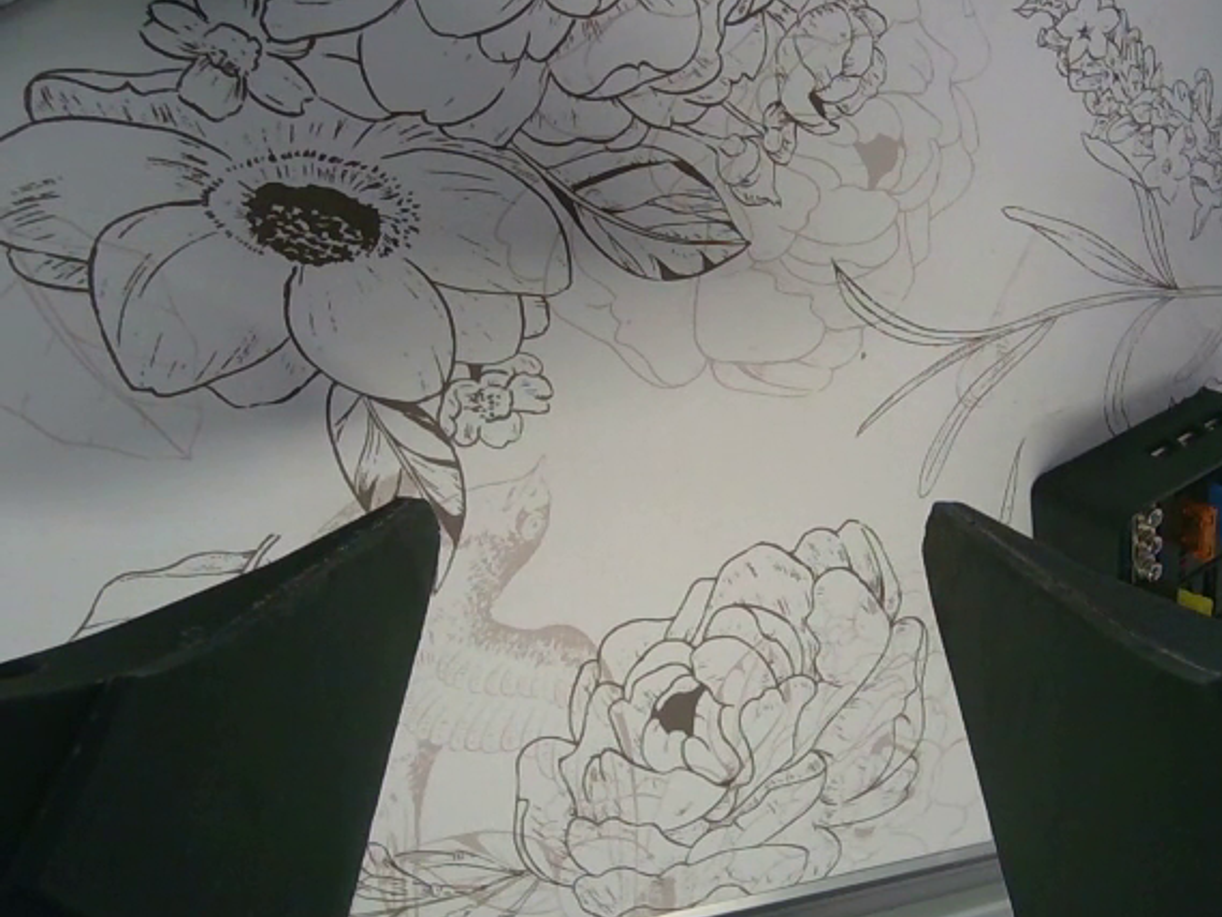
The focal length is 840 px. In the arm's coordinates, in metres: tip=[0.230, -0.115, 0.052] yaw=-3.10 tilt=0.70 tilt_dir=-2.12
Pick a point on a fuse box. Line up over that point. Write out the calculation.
Fuse box: pixel (1156, 507)
Spot straight below the gripper: (568, 434)
Error right in the picture: about 0.173 m
Error up in the picture: about -0.040 m
Picture right, in the arm's axes = (cos(yaw), sin(yaw)) = (cos(-3.10), sin(-3.10)) = (-0.999, -0.042)
Picture up, in the arm's axes = (-sin(yaw), cos(yaw)) = (0.042, -0.999)
Move = error right * picture right + error up * picture up = 0.173 * (-0.999, -0.042) + (-0.040) * (0.042, -0.999) = (-0.175, 0.033) m
Goal = tip + move = (0.230, -0.115) + (-0.175, 0.033) = (0.055, -0.082) m
Distance to move = sqrt((-0.175)^2 + 0.033^2) = 0.178 m
Already lined up (within 0.02 m)? 0.178 >= 0.02, so no
